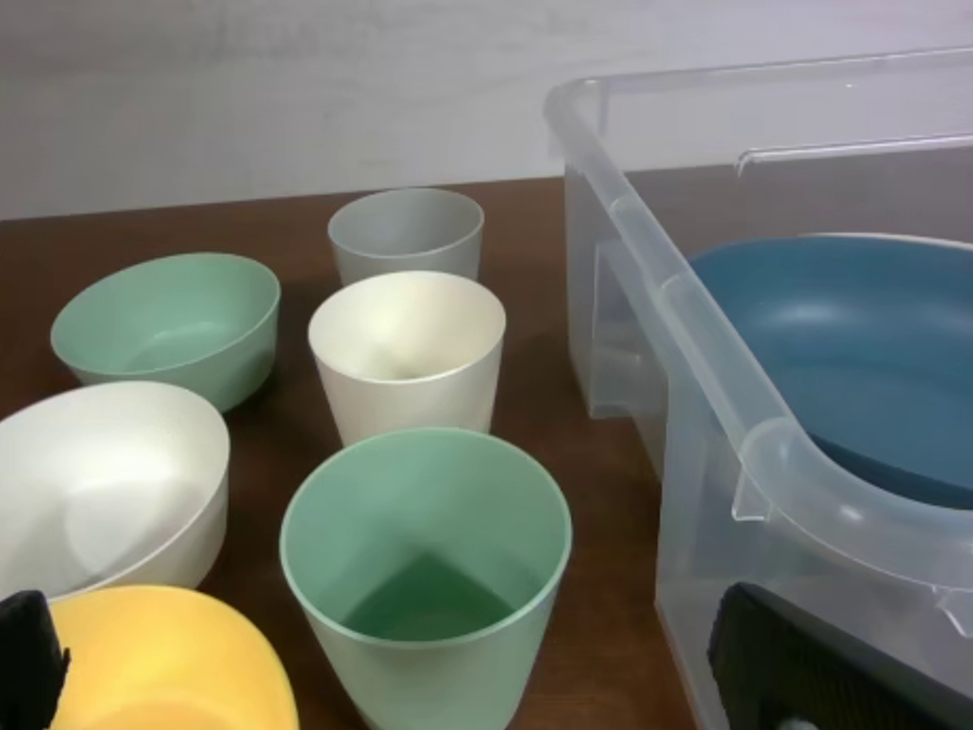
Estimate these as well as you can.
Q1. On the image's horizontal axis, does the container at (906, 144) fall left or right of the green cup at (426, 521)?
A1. right

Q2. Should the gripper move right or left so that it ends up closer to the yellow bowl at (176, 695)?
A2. left

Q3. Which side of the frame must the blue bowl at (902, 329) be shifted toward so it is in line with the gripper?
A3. left

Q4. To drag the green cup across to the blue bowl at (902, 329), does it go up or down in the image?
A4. up

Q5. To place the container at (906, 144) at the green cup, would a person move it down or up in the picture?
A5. down

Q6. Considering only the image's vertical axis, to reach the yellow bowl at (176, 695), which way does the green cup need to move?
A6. down

